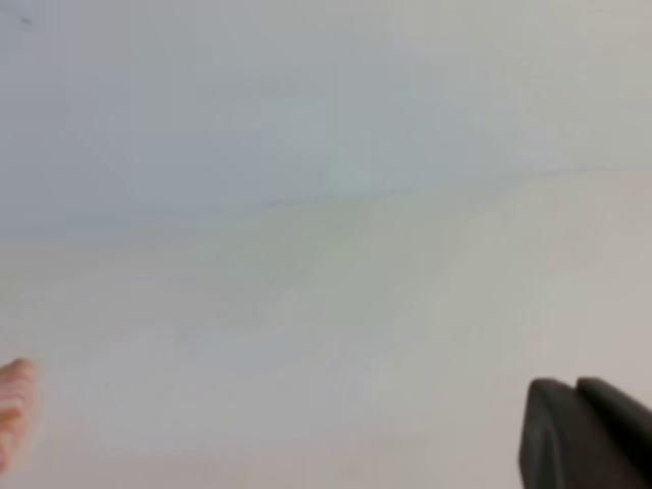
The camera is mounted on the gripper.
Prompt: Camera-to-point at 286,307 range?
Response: The depth is 48.6 cm.

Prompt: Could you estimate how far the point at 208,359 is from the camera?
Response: 43.7 cm or so.

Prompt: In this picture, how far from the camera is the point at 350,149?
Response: Its depth is about 62.7 cm.

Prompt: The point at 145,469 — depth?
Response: The point at 145,469 sits about 35.7 cm away.

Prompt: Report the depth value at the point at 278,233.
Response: Close to 59.0 cm.

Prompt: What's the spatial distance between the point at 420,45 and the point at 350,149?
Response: 11.7 cm or so.

